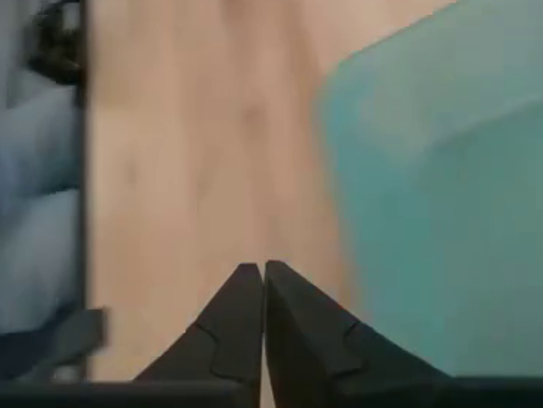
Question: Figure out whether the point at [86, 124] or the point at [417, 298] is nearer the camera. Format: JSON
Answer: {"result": "point at [417, 298]"}

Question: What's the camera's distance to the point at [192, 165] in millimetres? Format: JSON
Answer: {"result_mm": 296}

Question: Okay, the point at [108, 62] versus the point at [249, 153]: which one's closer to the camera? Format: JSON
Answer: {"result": "point at [249, 153]"}

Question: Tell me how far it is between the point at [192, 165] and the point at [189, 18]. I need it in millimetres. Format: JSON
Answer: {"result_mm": 120}

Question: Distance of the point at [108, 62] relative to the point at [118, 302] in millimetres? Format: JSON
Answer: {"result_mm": 207}

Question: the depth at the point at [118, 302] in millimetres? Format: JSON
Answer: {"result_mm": 300}

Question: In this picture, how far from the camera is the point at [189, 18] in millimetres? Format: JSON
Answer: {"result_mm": 341}

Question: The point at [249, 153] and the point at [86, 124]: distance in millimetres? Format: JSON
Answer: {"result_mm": 183}

